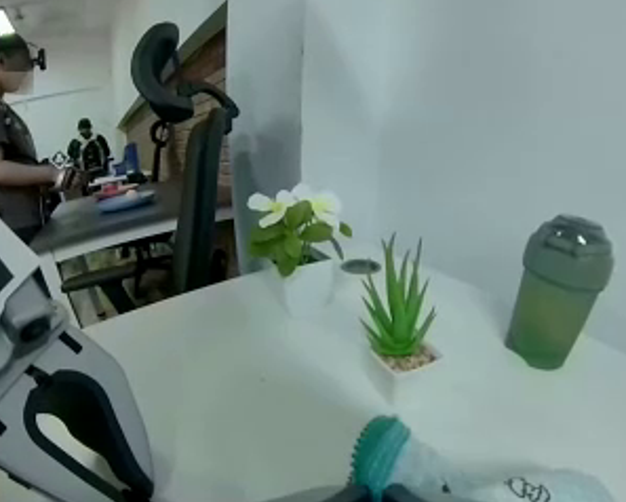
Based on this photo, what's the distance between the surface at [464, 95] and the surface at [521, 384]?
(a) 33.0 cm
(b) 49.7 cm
b
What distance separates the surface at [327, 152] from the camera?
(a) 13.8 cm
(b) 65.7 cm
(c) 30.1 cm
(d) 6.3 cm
b
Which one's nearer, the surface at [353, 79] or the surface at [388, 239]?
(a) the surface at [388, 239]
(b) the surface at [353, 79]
b
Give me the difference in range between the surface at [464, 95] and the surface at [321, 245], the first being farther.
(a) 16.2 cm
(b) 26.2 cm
a
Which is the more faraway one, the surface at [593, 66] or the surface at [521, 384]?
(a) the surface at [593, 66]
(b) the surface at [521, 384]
a
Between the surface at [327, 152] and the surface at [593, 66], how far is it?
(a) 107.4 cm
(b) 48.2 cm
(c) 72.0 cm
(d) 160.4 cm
b
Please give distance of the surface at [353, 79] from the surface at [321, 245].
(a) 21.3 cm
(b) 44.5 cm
b
